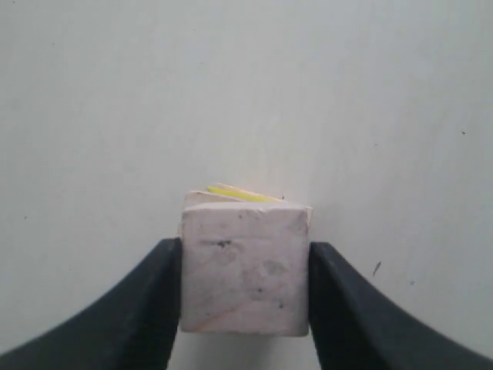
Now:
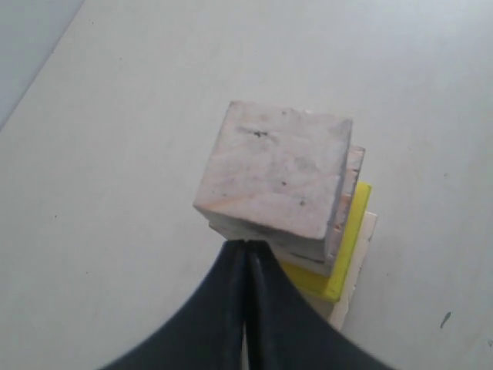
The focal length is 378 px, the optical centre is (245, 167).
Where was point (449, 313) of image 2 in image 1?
[379, 262]
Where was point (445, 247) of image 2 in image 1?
[376, 209]
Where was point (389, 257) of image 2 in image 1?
[330, 222]
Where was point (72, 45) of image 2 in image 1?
[0, 30]
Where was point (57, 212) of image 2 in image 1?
[26, 211]
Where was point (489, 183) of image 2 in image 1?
[413, 149]
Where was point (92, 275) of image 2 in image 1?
[72, 265]
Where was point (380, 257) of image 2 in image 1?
[322, 223]
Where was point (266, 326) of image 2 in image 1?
on the gripper
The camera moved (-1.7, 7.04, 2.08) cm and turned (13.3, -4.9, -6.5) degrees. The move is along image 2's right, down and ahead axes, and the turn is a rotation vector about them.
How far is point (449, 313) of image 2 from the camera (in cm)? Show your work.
Same point in image 1: (379, 262)
Lens distortion: small
Without the rotation = (379, 262) rotated by (-13.3, 4.9, 6.5) degrees = (414, 388)
Shift in y = 388 − 313 = 75 px
Pixels from centre = 388 − 167 = 221 px
Depth = (focal length × move down − pixels from centre × move ahead) ÷ shift = (378 × 7.04 − 221 × 2.08) ÷ 75 = (2661.12 − 459.68) ÷ 75 = 2201.44 ÷ 75 = 29.4 cm
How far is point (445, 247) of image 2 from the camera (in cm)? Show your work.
Same point in image 1: (376, 209)
Lens distortion: small
Without the rotation = (376, 209) rotated by (-13.3, 4.9, 6.5) degrees = (411, 323)
Shift in y = 323 − 247 = 76 px
Pixels from centre = 323 − 167 = 156 px
Depth = (focal length × move down − pixels from centre × move ahead) ÷ shift = (378 × 7.04 − 156 × 2.08) ÷ 76 = (2661.12 − 324.48) ÷ 76 = 2336.64 ÷ 76 = 30.7 cm
